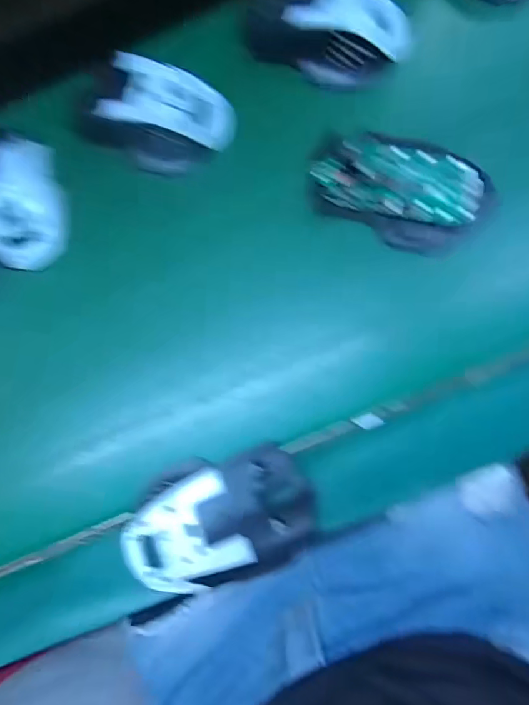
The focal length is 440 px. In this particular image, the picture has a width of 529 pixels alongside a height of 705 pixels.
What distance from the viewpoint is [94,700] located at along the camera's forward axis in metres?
0.529

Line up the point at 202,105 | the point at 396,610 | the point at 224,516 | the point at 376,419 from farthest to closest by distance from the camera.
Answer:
1. the point at 396,610
2. the point at 202,105
3. the point at 376,419
4. the point at 224,516

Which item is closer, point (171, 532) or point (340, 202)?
point (171, 532)

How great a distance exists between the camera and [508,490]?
0.379 meters

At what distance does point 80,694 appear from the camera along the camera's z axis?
0.534 metres

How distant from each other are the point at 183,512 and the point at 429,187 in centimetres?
25.3

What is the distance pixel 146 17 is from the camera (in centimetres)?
43.3

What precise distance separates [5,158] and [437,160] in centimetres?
29.4

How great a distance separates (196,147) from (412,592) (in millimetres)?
378

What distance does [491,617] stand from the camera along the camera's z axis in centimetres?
34.1

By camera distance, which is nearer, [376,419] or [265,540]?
[265,540]

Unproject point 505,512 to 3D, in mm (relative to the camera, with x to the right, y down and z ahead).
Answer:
(199, 132, 365)

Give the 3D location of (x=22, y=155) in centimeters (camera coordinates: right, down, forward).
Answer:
(-17.3, -14.1, 31.6)

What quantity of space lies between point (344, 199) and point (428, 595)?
0.307 metres

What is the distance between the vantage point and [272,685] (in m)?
0.342

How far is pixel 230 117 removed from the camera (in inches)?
12.73

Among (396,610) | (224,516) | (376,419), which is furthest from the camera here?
(396,610)

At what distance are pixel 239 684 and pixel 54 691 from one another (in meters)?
0.319

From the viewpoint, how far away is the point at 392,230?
0.295 meters

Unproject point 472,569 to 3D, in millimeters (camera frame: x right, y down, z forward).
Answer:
(167, 174, 354)

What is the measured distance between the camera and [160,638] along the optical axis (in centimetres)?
41.2

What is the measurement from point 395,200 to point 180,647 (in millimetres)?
416
